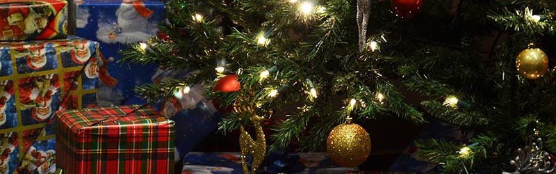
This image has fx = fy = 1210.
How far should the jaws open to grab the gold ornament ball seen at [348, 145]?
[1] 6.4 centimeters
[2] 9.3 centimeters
1
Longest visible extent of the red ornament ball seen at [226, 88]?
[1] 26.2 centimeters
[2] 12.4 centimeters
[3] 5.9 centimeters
3
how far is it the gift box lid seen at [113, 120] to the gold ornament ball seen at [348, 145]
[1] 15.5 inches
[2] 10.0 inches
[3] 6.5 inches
1
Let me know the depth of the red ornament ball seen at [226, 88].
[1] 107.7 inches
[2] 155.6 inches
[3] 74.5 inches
3
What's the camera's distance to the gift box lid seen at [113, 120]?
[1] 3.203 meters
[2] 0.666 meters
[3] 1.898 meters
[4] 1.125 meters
3
